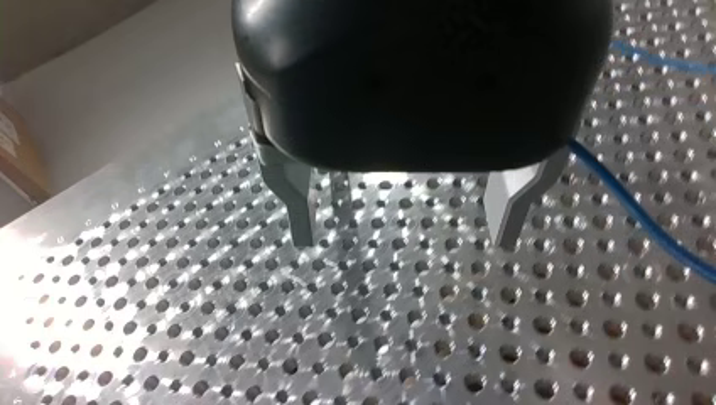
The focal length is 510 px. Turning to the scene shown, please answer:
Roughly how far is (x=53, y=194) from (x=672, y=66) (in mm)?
1611

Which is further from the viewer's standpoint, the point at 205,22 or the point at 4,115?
the point at 205,22

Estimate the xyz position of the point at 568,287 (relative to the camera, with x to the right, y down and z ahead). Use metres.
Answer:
(0.094, 0.032, 0.236)

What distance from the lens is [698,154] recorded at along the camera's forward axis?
0.264m

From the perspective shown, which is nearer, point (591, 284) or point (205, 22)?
point (591, 284)

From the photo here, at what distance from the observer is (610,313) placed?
0.224 m

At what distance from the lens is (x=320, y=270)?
0.276 m

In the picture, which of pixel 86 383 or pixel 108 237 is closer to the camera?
pixel 86 383

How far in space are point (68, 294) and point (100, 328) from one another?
1.61 inches

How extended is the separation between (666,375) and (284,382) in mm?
162

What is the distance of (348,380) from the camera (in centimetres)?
23.3

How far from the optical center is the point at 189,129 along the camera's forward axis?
38.7 centimetres

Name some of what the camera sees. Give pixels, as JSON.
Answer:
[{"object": "blue cable", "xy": [667, 245]}]

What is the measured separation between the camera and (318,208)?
30.3 cm

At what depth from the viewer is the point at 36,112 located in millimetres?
1881

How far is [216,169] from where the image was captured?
349mm

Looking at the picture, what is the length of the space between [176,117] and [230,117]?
4.569 ft

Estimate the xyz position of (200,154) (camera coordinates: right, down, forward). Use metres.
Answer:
(-0.116, -0.046, 0.364)
